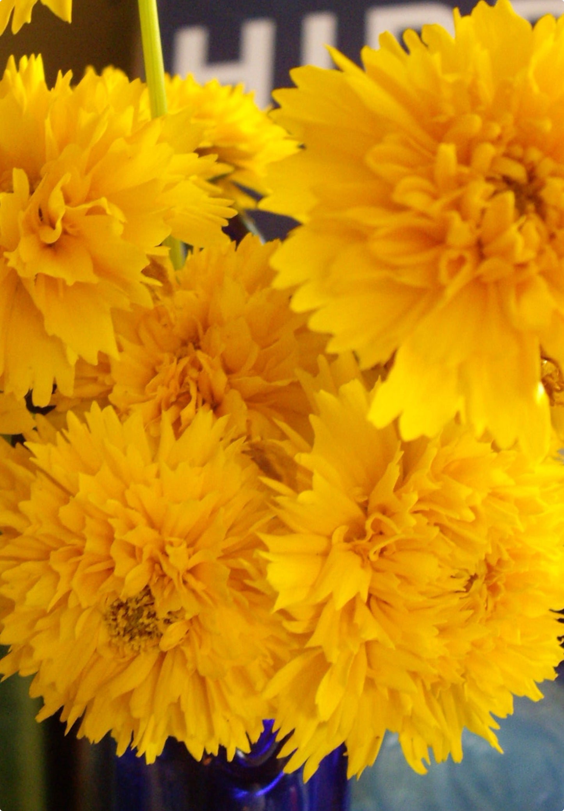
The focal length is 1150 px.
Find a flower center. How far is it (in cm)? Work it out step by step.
Position in the image: (136, 621)
Edge pixels: (106, 610), (163, 632)
Size in the image = sqrt((163 - 106)**2 + (632 - 610)**2) = 61 px
Physical size ~ 1.0 cm
Distance from the camera = focal length * physical size / size in the image = 1150 * 1.0 / 61 = 18.9 cm
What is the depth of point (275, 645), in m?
0.188
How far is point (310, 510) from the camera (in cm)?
17.8
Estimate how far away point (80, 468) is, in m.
0.187
